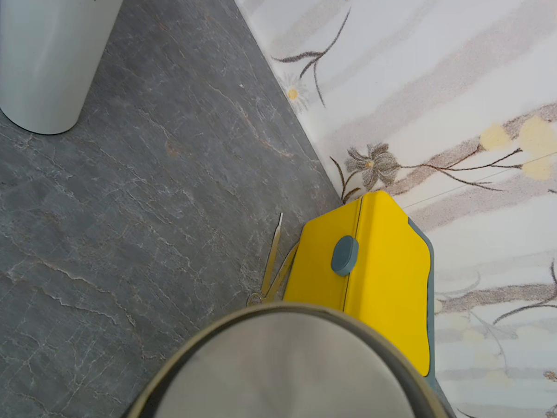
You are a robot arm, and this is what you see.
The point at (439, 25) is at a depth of 43 centimetres.
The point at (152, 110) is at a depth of 38 centimetres.
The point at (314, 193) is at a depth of 53 centimetres.
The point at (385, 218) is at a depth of 39 centimetres.
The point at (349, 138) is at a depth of 57 centimetres.
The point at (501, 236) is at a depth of 50 centimetres.
